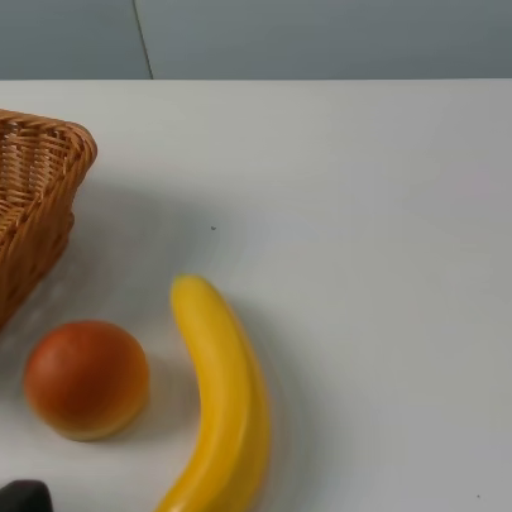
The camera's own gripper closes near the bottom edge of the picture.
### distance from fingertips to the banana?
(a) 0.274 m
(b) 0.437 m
a

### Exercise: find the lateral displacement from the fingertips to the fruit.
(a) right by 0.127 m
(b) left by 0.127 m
b

